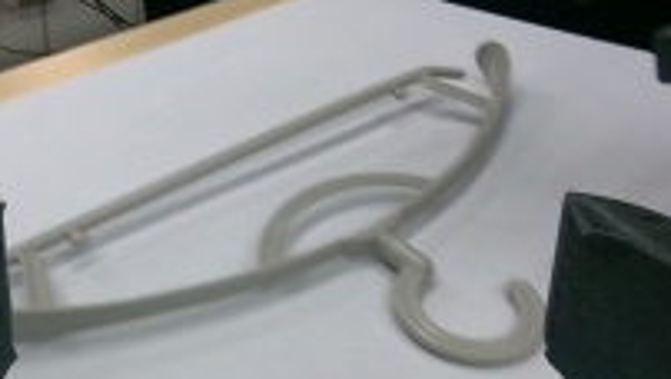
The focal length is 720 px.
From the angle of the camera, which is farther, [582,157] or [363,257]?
[582,157]

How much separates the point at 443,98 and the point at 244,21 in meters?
0.21

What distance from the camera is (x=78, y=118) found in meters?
0.47

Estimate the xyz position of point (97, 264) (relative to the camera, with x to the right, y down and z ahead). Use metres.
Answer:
(-0.117, 0.037, 0.342)

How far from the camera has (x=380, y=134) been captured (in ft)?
1.54

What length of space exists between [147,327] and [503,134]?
268 mm

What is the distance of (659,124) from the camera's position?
49.6 centimetres

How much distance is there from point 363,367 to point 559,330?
0.21 metres

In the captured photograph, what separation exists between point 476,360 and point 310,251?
0.09m

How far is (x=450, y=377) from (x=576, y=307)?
211 millimetres

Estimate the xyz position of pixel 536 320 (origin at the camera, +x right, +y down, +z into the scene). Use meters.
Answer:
(0.085, 0.057, 0.329)

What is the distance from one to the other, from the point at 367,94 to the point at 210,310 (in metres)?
0.21

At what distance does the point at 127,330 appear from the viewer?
1.005 ft

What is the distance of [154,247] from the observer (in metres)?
0.36

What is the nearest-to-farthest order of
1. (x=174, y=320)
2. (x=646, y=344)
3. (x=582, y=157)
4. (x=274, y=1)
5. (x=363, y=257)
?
(x=646, y=344), (x=174, y=320), (x=363, y=257), (x=582, y=157), (x=274, y=1)

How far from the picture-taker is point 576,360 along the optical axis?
10.0cm

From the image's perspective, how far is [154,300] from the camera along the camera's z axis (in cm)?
31.1

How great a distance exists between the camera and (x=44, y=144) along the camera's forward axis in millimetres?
439

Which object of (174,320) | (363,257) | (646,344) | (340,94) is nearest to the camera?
(646,344)

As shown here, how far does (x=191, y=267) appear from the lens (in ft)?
1.14

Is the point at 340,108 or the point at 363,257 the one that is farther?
the point at 340,108

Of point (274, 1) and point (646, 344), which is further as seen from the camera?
point (274, 1)

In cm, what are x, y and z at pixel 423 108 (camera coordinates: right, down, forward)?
(5.7, -5.5, 50.2)
